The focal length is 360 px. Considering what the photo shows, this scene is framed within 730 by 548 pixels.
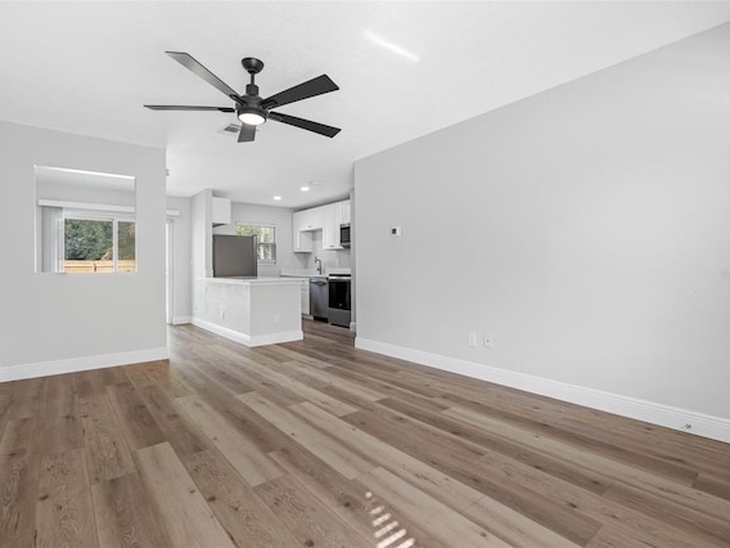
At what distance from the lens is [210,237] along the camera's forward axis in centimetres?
652

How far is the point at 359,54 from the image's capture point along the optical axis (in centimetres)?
247

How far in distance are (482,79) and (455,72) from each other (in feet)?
0.82

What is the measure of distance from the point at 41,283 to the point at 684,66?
574 centimetres

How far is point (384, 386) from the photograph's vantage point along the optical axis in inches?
129

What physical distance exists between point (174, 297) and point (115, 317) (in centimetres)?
317

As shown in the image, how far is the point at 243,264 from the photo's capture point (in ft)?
22.8

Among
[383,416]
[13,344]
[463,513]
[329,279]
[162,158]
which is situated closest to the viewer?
[463,513]

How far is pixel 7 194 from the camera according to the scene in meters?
3.47

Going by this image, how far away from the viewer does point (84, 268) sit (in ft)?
12.8

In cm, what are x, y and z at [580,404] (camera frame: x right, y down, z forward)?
(167, 102, 286)

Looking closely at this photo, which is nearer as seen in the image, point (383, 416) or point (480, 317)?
point (383, 416)

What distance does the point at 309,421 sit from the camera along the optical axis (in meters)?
2.53

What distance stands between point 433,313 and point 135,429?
283cm

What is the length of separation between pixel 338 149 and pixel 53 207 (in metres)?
3.17

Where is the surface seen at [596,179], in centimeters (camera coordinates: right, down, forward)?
(175, -71, 278)

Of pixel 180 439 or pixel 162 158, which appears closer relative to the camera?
pixel 180 439

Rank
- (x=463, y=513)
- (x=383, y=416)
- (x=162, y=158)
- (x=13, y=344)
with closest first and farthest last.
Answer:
(x=463, y=513) → (x=383, y=416) → (x=13, y=344) → (x=162, y=158)

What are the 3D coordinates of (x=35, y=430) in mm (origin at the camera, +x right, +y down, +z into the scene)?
(-2211, 1046, 2362)

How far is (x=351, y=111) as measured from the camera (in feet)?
11.0

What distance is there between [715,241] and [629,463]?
1.48 m

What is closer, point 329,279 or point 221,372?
point 221,372

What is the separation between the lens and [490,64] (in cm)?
263
